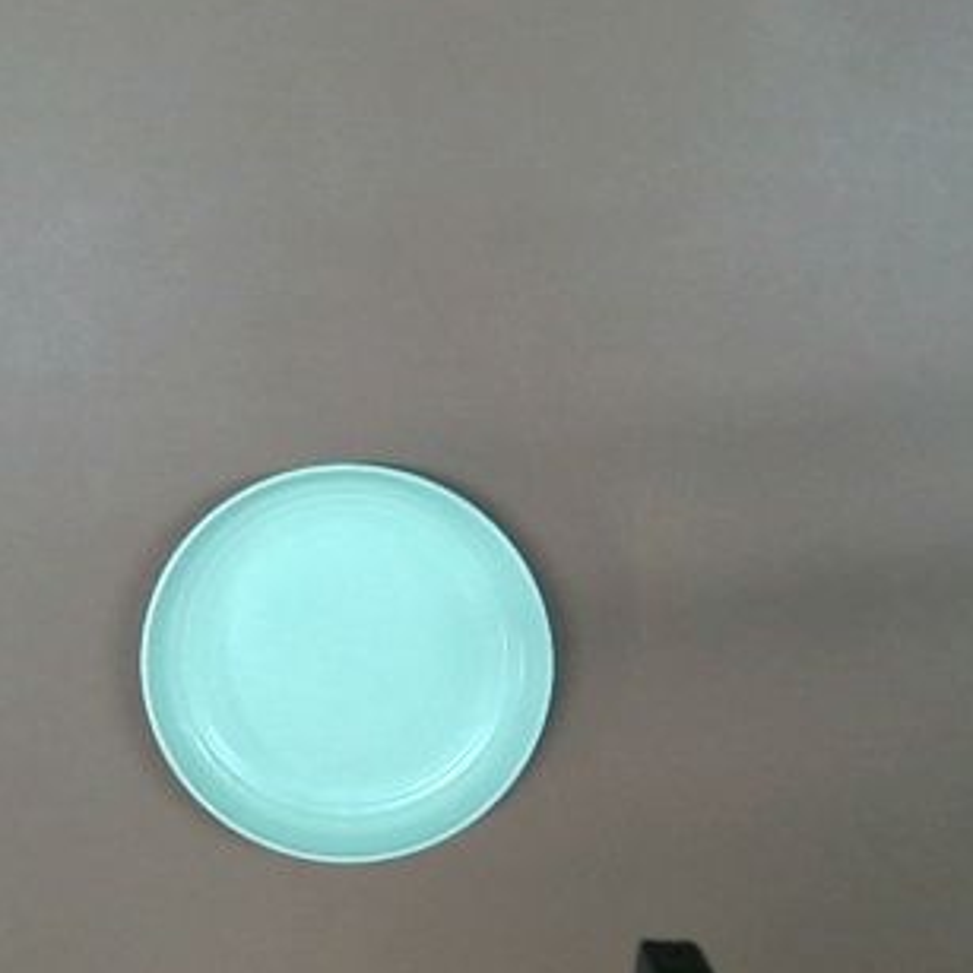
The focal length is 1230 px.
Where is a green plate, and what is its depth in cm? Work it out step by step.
Pixel: (347, 663)
Endpoints: (141, 663), (553, 663)
Apparent size = 553 − 141 = 412 px
Physical size ≈ 19.9 cm
Depth = focal length × physical size / apparent size = 1230 × 19.9 / 412 = 59.4 cm
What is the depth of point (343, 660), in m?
0.61
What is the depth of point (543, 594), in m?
0.61
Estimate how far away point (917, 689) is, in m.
0.62
